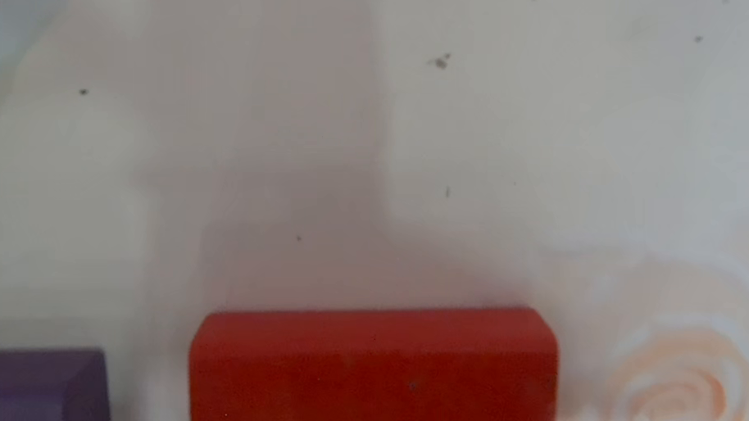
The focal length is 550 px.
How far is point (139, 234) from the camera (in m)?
0.101
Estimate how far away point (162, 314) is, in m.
0.103
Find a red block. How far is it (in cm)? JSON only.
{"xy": [349, 411], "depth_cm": 9.2}
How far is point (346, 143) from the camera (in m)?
0.100
